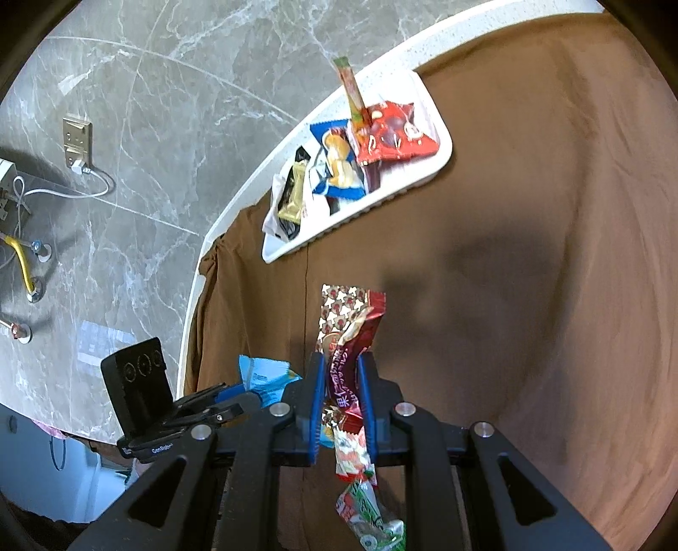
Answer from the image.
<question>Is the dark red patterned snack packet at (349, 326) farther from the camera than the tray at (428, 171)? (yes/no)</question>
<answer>no</answer>
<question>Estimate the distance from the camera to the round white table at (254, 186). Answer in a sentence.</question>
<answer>The camera sees the round white table at (254, 186) at a depth of 18.3 inches.</answer>
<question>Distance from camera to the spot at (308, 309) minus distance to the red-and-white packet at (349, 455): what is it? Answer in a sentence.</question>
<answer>Relative to the camera, the spot at (308, 309) is deeper than the red-and-white packet at (349, 455) by 4.7 inches.</answer>
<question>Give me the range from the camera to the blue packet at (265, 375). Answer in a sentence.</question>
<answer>The camera sees the blue packet at (265, 375) at a depth of 8.4 inches.</answer>
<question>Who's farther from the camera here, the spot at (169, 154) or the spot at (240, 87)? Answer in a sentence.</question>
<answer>In this photo, of the spot at (169, 154) and the spot at (240, 87), the more distant one is the spot at (169, 154).</answer>
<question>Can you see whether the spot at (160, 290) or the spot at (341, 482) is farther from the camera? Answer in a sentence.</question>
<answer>Of the two, the spot at (160, 290) and the spot at (341, 482), the farther is the spot at (160, 290).</answer>
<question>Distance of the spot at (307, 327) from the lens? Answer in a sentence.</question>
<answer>The distance between the camera and the spot at (307, 327) comes out to 10.9 inches.</answer>
